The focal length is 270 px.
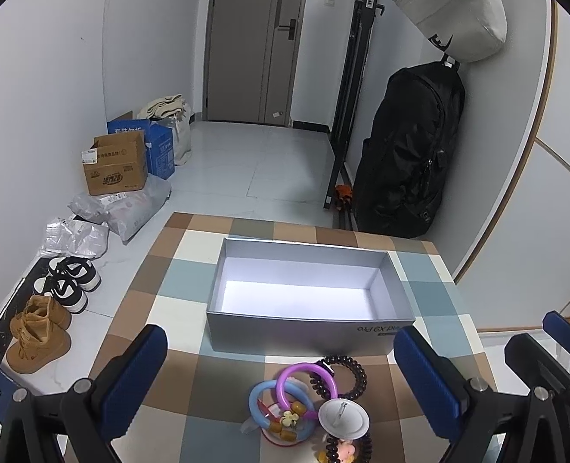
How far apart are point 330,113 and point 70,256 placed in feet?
7.699

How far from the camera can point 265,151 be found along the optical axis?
183.6 cm

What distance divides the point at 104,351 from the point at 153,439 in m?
0.102

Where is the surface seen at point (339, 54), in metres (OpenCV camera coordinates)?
(0.496, -1.611, 1.973)

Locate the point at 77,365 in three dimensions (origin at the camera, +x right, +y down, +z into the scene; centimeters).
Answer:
(-58.3, 36.1, 49.9)

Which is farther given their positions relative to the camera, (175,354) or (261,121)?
(261,121)

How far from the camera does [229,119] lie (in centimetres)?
241.3

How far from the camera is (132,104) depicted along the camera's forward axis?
1225mm

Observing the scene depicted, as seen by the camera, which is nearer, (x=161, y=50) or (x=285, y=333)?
(x=285, y=333)

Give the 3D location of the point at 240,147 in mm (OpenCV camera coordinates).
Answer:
(-320, -608, 1835)

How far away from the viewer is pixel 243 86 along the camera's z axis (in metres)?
2.210

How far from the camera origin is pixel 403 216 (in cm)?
54.8

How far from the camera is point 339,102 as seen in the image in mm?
2016

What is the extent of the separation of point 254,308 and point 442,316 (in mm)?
239

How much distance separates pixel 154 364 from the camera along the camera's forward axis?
0.082 meters

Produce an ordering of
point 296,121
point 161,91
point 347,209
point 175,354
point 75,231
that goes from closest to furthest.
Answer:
point 175,354 < point 75,231 < point 347,209 < point 161,91 < point 296,121

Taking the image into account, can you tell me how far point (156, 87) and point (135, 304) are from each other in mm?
1773

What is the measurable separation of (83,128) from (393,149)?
1191mm

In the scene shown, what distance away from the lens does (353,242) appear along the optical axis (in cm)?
39.3

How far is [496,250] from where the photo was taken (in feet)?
1.415

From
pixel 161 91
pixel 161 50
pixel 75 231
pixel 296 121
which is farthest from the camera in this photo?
pixel 296 121

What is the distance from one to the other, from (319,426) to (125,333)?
0.207 meters

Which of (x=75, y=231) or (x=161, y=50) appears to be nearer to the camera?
(x=75, y=231)
